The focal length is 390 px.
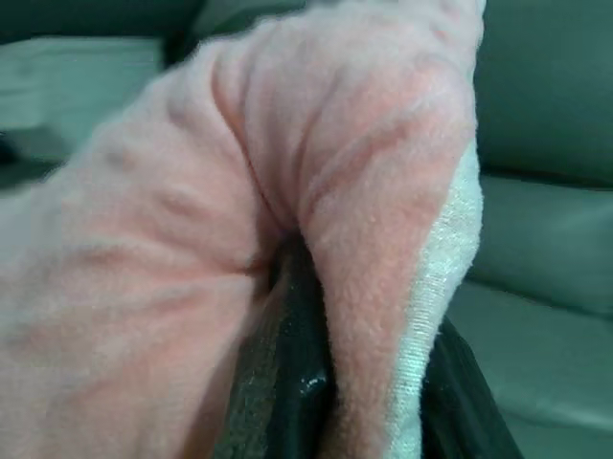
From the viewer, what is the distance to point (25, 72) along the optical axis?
0.961 m

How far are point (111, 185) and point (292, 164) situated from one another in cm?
4.8

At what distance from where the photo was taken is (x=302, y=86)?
0.093 meters

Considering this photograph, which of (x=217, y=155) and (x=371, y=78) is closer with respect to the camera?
(x=371, y=78)

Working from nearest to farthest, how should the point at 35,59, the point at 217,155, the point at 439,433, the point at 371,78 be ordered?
1. the point at 439,433
2. the point at 371,78
3. the point at 217,155
4. the point at 35,59

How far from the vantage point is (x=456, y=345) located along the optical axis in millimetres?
62

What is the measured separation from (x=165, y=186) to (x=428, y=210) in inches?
2.60

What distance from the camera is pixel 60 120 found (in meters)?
0.953

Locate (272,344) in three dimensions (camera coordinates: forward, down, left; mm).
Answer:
(61, 19, 6)

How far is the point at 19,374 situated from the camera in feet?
0.266

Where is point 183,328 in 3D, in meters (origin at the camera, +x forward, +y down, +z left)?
(0.087, 0.023, 0.028)

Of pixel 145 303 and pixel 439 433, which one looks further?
pixel 145 303

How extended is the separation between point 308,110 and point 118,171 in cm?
5.2

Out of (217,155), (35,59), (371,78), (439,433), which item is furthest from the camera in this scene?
(35,59)

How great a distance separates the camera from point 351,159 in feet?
0.242

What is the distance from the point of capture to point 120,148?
10.2cm

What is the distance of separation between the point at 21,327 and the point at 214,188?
5.2 centimetres

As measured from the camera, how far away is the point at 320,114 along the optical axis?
0.086 m

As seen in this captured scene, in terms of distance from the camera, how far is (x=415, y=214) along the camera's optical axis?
0.205ft

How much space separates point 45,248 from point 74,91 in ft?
3.488

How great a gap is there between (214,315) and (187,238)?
0.020 metres

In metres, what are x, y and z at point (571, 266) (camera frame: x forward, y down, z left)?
(0.843, 0.089, -0.562)
